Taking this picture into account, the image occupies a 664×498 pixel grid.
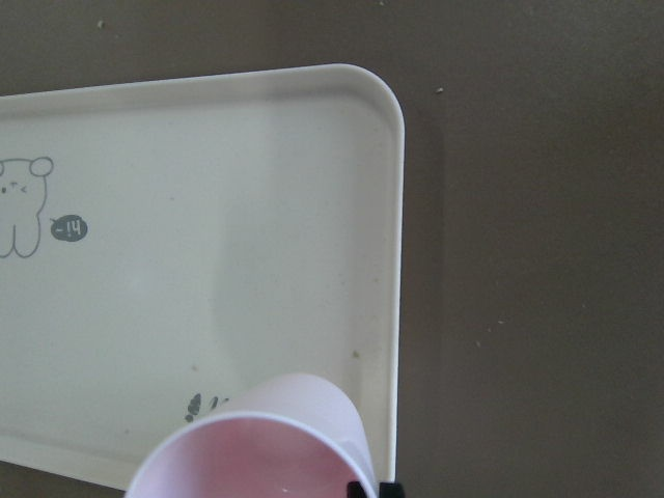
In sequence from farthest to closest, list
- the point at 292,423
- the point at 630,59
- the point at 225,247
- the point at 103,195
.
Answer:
the point at 103,195, the point at 225,247, the point at 630,59, the point at 292,423

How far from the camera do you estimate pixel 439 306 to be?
0.726 feet

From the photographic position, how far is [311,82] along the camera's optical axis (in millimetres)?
236

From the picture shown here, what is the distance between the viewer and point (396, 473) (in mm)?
227

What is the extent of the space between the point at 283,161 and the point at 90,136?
0.126 m

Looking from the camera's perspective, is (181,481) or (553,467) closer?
(181,481)

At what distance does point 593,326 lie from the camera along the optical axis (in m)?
0.202

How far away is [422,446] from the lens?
223 mm

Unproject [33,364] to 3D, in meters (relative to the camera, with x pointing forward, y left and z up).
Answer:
(0.296, 0.185, -0.072)

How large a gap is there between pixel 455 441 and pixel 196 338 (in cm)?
14.2

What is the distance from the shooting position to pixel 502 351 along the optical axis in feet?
0.698

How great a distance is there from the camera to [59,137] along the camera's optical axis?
29.1cm

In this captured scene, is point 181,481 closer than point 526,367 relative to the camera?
Yes

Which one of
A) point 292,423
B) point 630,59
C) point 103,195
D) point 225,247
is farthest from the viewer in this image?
point 103,195

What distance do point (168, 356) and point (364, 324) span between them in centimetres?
11.4

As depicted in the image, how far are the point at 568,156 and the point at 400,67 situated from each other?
0.281ft

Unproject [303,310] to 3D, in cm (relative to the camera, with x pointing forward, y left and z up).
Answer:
(24.0, 1.5, -3.2)

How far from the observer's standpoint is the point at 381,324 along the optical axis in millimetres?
228

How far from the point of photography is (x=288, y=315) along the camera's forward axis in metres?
0.243

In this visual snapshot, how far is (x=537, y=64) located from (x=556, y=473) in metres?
0.177

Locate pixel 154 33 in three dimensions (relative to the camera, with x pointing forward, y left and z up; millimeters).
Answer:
(273, 102, 122)

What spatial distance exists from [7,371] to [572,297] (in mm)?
328

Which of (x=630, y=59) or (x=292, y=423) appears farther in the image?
(x=630, y=59)
